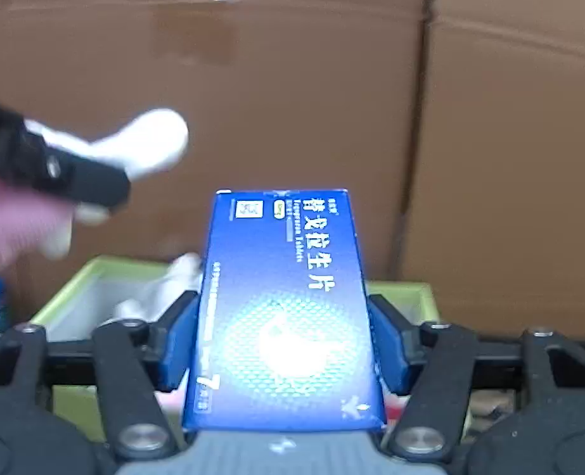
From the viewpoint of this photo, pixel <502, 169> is 366 mm away.
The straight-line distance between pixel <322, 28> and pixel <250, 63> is 62 mm.
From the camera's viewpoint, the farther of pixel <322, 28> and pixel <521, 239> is pixel <521, 239>.
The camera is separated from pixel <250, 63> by 342 mm.
